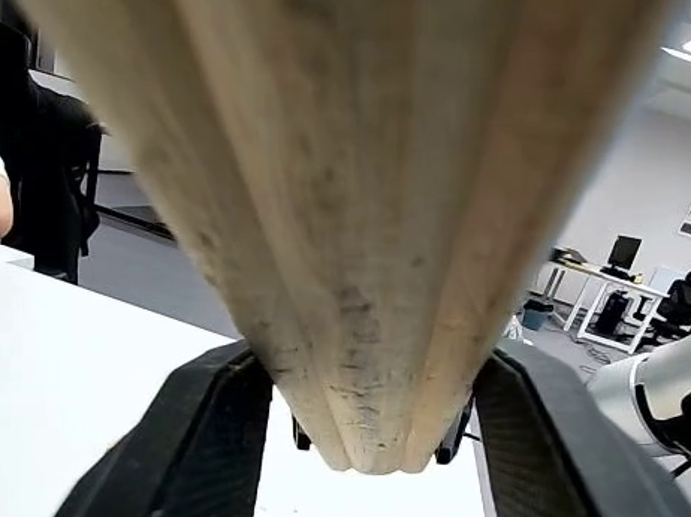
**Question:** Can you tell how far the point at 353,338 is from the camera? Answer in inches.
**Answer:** 2.7 in.

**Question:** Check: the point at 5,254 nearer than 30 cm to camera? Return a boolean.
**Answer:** False

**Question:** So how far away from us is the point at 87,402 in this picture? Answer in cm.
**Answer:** 46.4 cm.

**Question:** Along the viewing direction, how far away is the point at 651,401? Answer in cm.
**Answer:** 31.7 cm.

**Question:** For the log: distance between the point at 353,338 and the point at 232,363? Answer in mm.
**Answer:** 22 mm.

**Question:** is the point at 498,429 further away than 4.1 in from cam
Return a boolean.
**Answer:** False

